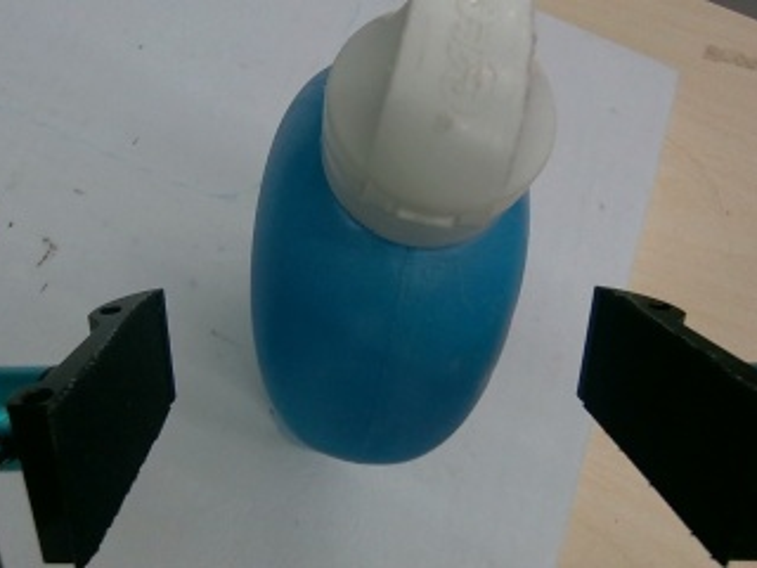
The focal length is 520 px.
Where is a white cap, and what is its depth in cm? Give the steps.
Pixel: (438, 128)
Opposite edges: (325, 123), (552, 123)
Size in the image = 552 - 325 = 227 px
Physical size ≈ 3.0 cm
Distance from the camera = focal length · physical size / size in the image = 520 · 3.0 / 227 = 6.9 cm
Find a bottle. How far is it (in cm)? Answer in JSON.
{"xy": [410, 152], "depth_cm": 6.4}
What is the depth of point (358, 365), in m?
0.085
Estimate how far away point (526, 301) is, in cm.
26.8
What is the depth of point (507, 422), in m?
0.250
